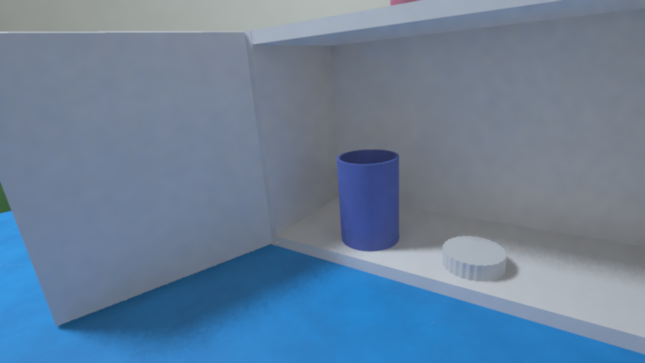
From the camera, how far is the mug near column 369, row 199?
[A] 36.8 centimeters
[B] 63.9 centimeters
Answer: A
How far into the scene is the cap near column 474, row 258, counting from the camera?
[A] 5.0 centimeters
[B] 32.9 centimeters
[C] 9.3 centimeters
[D] 17.5 centimeters
Answer: B
I want the one farther from the camera, the point at column 594, row 240 or the point at column 637, row 27.
[A] the point at column 637, row 27
[B] the point at column 594, row 240
Answer: B
Measure how far the cap near column 474, row 258 and the mug near column 369, row 199 are from each other.
[A] 11.7 centimeters
[B] 21.7 centimeters
Answer: A
Is the point at column 151, row 210 more in the foreground than the point at column 16, row 199?
[A] Yes
[B] No
Answer: B
